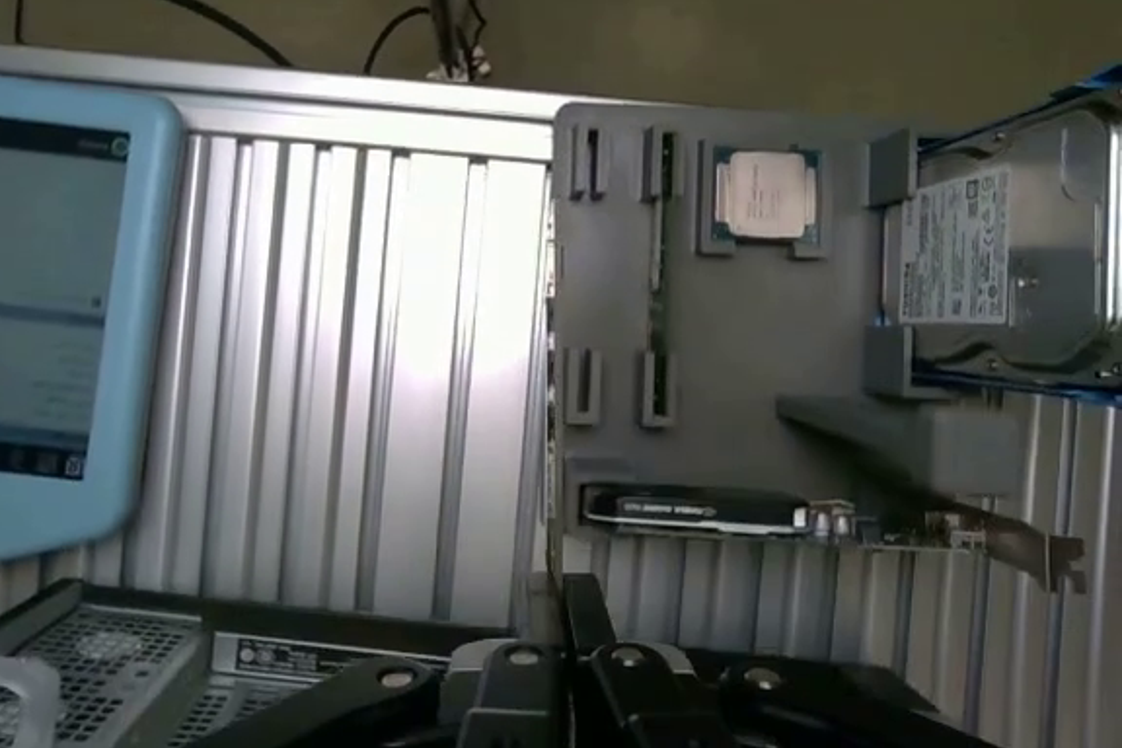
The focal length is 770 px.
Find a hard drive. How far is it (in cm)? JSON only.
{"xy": [1004, 246], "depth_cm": 29.5}
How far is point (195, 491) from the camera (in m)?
0.39
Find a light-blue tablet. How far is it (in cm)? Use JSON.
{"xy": [2, 322], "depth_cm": 35.5}
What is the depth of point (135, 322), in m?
0.35
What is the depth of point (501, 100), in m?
0.40
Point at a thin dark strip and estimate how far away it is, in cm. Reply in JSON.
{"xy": [659, 246], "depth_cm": 38.2}
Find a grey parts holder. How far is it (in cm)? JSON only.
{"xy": [733, 361], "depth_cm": 38.9}
